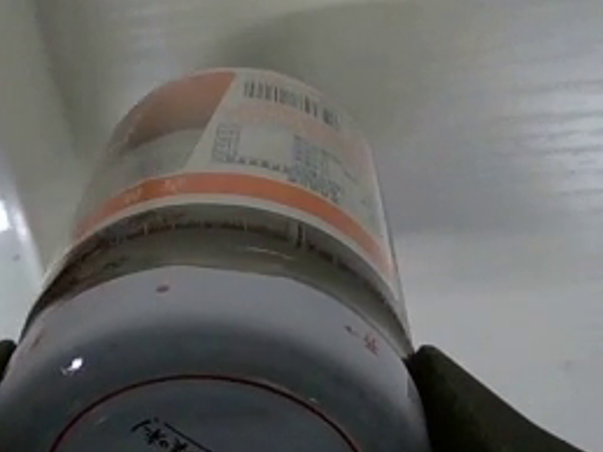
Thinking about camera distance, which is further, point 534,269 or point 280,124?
point 534,269

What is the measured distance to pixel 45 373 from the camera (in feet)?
0.355

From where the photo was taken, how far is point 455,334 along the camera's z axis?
0.263 metres

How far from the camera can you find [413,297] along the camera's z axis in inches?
10.14

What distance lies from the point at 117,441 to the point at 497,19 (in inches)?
5.90

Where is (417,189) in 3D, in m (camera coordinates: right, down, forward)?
(0.030, -0.009, 0.243)

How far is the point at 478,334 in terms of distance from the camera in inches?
10.34

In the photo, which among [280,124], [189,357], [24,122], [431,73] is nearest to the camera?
[189,357]

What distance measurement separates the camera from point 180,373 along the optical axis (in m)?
0.106

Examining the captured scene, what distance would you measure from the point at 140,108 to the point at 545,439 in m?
0.102

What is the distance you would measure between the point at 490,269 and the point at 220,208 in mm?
142

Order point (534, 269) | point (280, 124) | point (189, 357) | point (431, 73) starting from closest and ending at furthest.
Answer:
point (189, 357)
point (280, 124)
point (431, 73)
point (534, 269)

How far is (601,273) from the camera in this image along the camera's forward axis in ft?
0.826

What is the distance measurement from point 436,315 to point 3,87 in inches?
5.24

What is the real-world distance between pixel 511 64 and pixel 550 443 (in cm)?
14.1

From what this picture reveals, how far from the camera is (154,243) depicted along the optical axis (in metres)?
0.119

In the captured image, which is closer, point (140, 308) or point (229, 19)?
point (140, 308)

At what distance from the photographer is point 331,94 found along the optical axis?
23.1cm

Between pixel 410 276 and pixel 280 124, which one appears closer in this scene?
pixel 280 124

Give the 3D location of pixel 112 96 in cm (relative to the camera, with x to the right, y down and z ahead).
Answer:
(-4.8, -3.3, 23.3)

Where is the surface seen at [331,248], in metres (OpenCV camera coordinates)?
(0.004, 0.003, 0.127)

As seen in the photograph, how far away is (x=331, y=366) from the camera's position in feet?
0.353

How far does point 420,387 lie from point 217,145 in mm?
49
